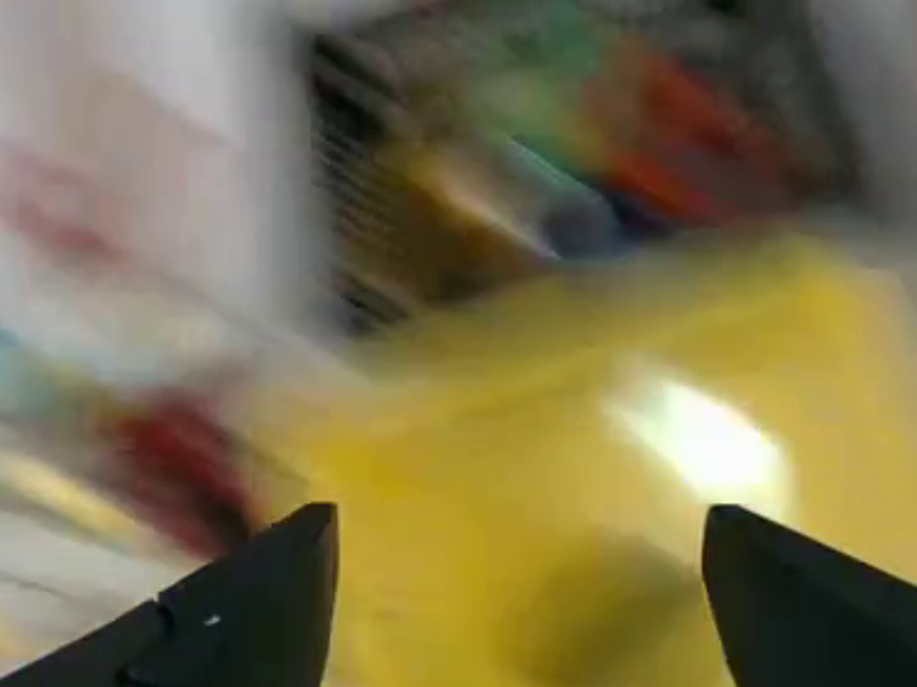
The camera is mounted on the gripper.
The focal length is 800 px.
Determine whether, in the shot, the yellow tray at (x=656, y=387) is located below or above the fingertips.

above

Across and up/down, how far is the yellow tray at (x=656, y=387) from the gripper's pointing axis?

right by 0.055 metres / down by 0.029 metres

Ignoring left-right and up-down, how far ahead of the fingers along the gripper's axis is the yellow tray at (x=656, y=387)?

about 0.140 metres

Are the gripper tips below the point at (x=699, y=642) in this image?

no

